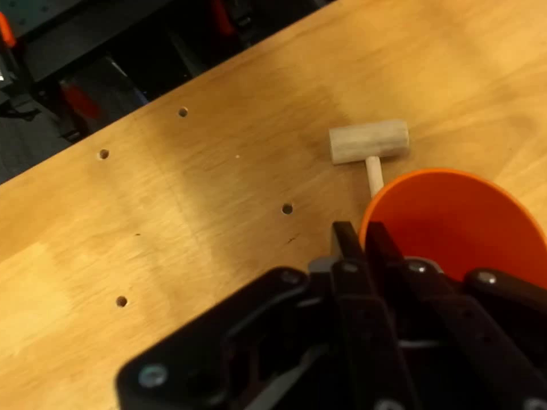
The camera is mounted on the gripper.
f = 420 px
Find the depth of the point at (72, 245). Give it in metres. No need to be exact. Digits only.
0.37

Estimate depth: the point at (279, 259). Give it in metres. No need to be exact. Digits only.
0.35

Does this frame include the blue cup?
No.

